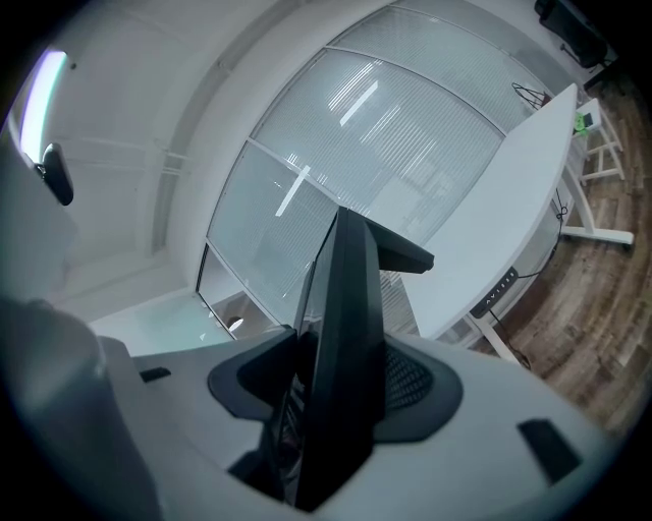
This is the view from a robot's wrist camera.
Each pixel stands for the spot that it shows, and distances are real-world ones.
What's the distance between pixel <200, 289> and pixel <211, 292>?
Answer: From pixel <200, 289> to pixel <211, 292> it is 27.9cm.
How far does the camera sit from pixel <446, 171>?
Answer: Pixel <446, 171> sits 63.7cm from the camera.
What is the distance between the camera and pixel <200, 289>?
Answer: The scene depth at pixel <200, 289> is 172.4cm.
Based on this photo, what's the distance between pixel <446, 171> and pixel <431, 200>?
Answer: The distance from pixel <446, 171> to pixel <431, 200> is 19.0cm.
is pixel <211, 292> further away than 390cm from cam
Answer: No.
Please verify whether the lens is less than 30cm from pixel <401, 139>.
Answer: No.
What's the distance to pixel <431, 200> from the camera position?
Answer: In camera coordinates, pixel <431, 200> has a depth of 70.5cm.
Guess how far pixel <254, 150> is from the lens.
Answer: Pixel <254, 150> sits 98.3cm from the camera.
